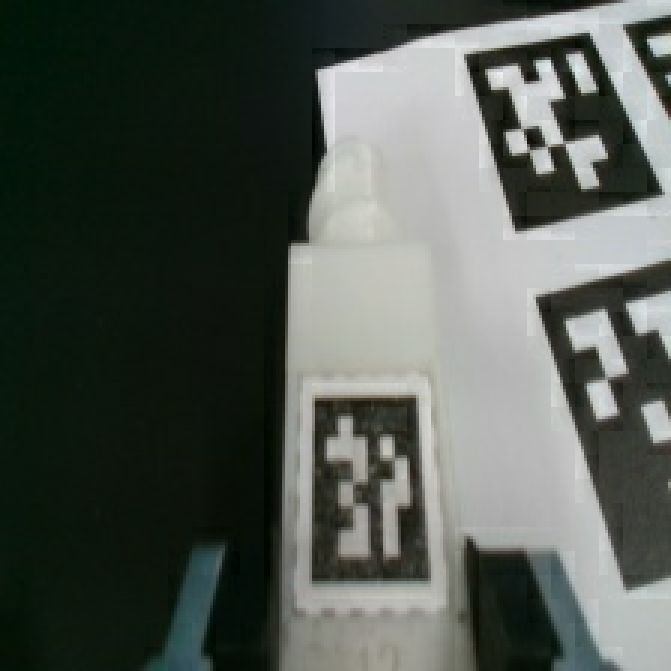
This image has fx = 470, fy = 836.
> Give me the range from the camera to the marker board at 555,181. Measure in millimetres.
147 mm
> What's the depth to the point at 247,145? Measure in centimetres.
15.6 cm
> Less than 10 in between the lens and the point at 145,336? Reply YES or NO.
YES
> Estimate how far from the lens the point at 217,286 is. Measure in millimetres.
136 mm
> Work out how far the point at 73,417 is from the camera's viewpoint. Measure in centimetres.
12.2 cm
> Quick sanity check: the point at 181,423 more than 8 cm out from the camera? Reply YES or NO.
YES
